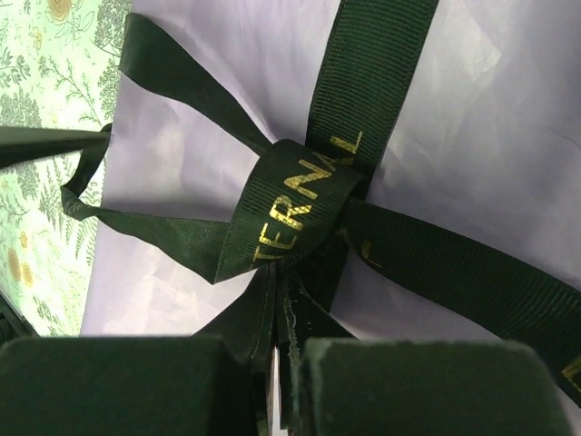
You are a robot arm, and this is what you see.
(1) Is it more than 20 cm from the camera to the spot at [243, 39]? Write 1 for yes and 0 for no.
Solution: 0
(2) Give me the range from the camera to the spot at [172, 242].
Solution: 17.3 cm
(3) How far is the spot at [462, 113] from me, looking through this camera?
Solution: 11.1 cm
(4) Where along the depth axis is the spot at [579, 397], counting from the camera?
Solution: 10.5 cm
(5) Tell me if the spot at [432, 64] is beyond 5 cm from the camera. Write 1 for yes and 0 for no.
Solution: 1
